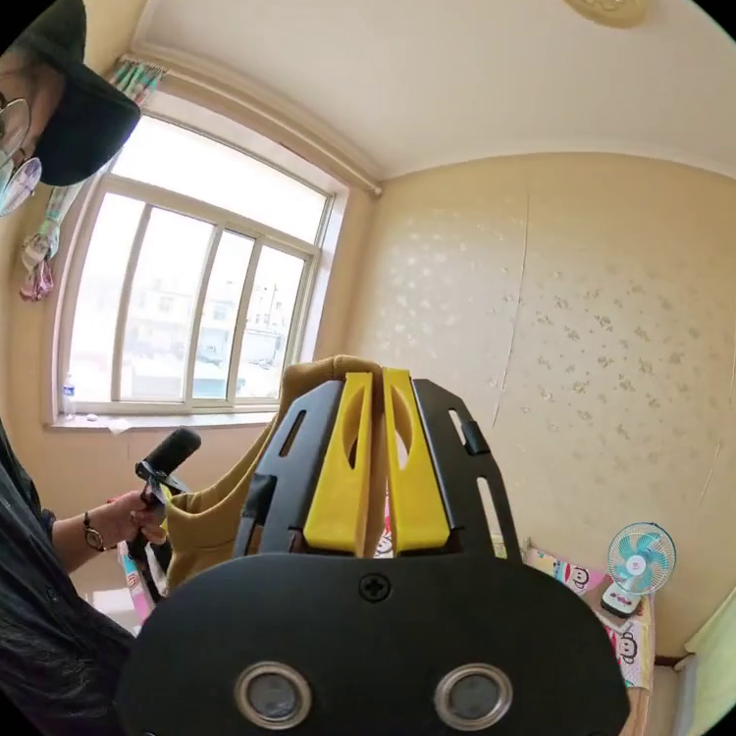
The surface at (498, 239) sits 162 cm from the camera.
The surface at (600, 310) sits 118 cm from the camera.
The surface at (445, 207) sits 191 cm from the camera.
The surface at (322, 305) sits 230 cm from the camera.
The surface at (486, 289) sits 166 cm from the camera.
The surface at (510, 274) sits 156 cm from the camera.
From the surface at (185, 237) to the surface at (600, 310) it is 271 cm.
